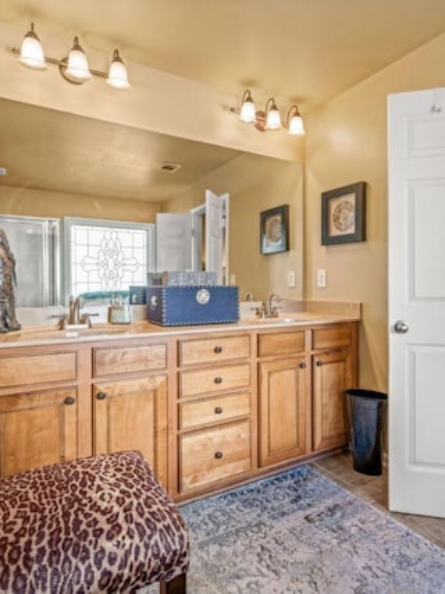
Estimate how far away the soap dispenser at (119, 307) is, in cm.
209.4
